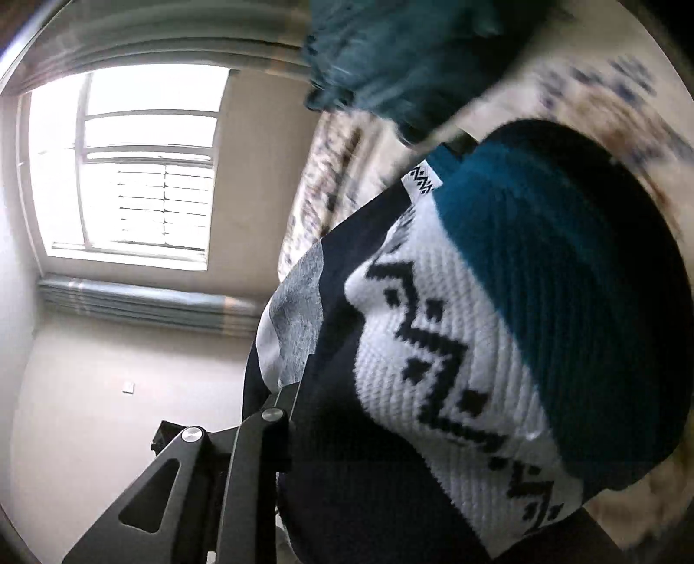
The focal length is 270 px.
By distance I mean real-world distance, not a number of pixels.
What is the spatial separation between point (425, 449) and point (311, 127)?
55.67 inches

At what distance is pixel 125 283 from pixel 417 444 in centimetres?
232.3

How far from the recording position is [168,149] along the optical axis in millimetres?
1123

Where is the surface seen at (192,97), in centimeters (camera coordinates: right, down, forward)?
(-82.7, -105.5, 96.2)

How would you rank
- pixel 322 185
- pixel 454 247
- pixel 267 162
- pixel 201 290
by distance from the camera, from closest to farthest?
pixel 454 247 → pixel 322 185 → pixel 267 162 → pixel 201 290

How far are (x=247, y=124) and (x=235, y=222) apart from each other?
606 millimetres

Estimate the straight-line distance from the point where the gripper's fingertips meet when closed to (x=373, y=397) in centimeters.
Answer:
6.5

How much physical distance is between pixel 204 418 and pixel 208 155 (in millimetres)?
1689

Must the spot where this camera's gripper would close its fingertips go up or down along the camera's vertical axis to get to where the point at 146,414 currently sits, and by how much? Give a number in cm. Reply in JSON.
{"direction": "down", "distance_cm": 80.1}

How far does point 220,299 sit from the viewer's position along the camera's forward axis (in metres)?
1.754

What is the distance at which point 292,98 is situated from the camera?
101.1 cm

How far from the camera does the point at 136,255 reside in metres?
1.518

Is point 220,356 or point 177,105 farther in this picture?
point 220,356

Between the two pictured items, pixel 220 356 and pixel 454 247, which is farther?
pixel 220 356

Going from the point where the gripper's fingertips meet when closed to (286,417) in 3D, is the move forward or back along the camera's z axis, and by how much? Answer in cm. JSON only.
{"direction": "back", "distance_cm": 4.3}

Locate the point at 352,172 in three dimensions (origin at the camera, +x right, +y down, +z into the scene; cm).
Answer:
(1.6, -32.6, 66.4)

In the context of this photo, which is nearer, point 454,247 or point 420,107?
point 454,247

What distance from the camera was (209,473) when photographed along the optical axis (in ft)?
0.206

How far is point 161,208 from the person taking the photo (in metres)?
1.415

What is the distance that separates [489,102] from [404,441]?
14.88 inches

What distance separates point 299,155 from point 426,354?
1.432 metres

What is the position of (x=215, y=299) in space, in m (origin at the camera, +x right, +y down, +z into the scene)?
(-0.926, 0.033, 1.741)

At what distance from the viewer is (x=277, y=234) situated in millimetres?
1614

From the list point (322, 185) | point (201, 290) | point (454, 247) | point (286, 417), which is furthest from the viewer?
point (201, 290)

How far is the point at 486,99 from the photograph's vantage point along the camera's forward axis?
9.73 inches

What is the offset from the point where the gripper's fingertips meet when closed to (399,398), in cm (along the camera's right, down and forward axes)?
(1.2, -1.1, -6.8)

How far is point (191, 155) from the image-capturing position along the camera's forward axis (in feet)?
3.946
